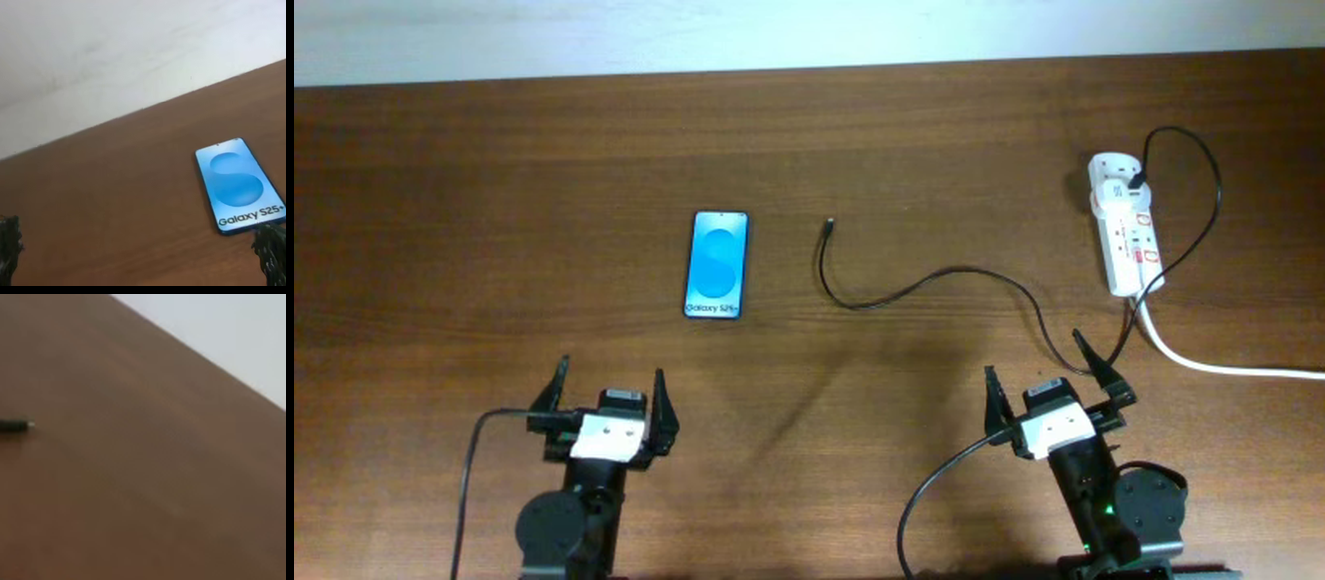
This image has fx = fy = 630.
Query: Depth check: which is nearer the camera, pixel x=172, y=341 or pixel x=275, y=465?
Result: Pixel x=275, y=465
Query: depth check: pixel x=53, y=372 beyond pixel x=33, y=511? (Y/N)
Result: Y
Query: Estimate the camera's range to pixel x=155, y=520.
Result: 40.5 centimetres
